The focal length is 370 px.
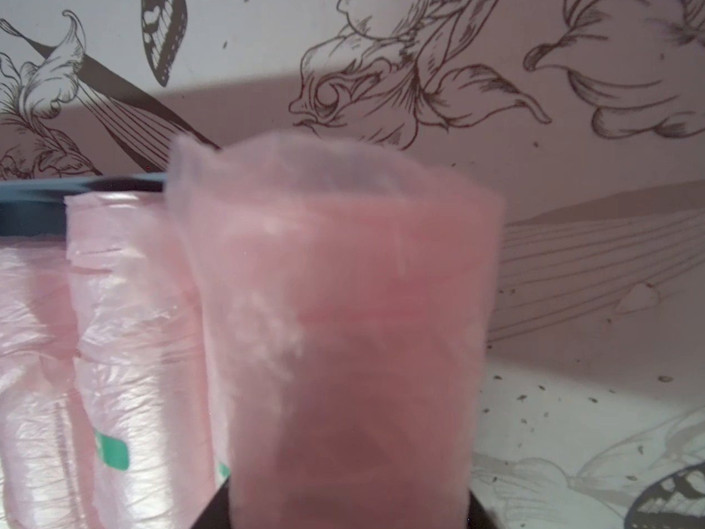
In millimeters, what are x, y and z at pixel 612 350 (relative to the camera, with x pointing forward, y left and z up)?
(113, -77, -24)

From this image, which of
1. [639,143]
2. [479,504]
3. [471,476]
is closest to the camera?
[479,504]

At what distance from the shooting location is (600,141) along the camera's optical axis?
0.109 metres

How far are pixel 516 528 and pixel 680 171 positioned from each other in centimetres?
11.4

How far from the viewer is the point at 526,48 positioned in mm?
113

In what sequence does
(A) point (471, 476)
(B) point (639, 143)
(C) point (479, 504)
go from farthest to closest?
(A) point (471, 476) → (B) point (639, 143) → (C) point (479, 504)

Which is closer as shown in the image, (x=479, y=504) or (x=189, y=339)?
(x=479, y=504)

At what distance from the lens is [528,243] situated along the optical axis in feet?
0.385

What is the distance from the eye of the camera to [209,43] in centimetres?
14.7

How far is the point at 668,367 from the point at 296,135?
13.6 centimetres

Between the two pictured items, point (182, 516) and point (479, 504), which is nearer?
point (479, 504)

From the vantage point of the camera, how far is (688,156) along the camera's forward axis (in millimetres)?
103

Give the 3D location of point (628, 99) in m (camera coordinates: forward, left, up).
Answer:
(0.106, -0.076, 0.042)

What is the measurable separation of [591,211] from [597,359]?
0.136 ft

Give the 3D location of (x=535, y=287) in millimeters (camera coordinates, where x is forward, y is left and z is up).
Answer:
(118, -57, -7)

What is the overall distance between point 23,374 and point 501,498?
6.65 inches

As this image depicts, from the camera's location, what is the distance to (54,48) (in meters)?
0.175

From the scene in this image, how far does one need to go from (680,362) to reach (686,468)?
30 millimetres

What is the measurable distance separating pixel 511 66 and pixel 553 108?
0.017 metres

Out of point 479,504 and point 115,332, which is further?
point 115,332

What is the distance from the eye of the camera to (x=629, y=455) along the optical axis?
0.374 ft

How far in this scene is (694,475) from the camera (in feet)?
0.358

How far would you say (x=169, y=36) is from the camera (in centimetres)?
15.3
